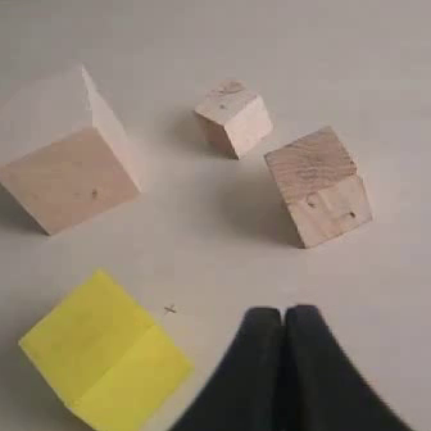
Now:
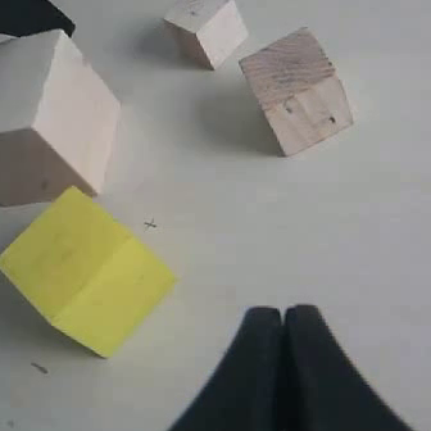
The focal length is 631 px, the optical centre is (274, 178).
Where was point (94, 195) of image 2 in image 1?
[118, 281]
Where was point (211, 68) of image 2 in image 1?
[235, 158]
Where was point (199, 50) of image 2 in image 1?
[226, 141]
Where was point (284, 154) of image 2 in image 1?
[303, 246]
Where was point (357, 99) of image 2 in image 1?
[376, 195]
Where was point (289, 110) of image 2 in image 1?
[311, 205]
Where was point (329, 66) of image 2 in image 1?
[350, 164]
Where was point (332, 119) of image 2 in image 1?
[352, 215]
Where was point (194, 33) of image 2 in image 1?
[222, 125]
